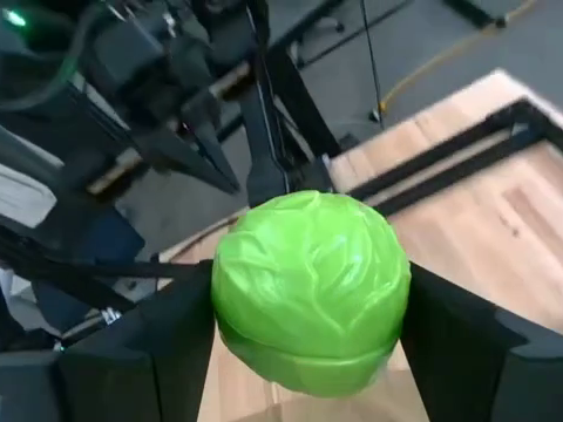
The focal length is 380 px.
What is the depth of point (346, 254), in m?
0.08
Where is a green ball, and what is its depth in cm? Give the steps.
Pixel: (313, 271)
Edges: (295, 390), (323, 193)
Size in the image = √((323 - 295)² + (390 - 193)²) = 199 px
Actual size ≈ 4.6 cm
Distance from the camera = focal length × actual size / size in the image = 380 × 4.6 / 199 = 8.8 cm
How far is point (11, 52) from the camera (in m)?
0.25
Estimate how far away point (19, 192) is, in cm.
157.1
